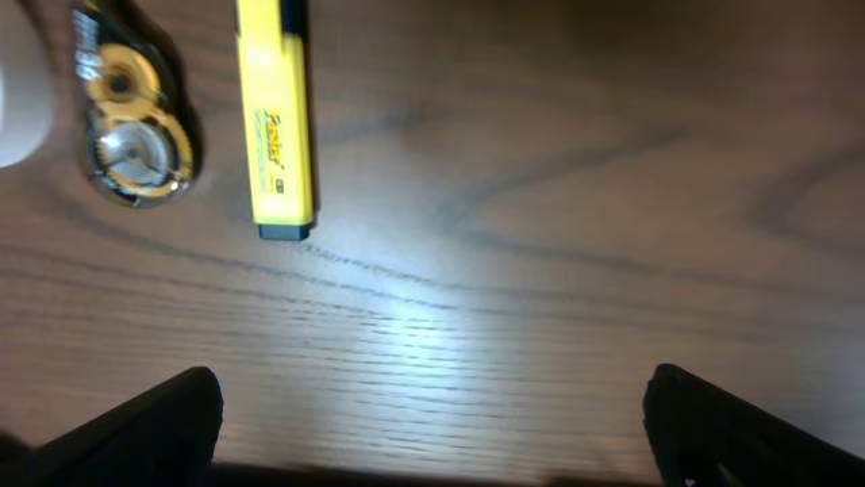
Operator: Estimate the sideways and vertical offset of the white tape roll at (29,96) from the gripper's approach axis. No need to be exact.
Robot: Left: 17 cm, up: 5 cm
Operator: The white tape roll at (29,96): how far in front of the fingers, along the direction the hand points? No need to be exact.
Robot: 12 cm
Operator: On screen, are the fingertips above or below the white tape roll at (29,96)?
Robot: Below
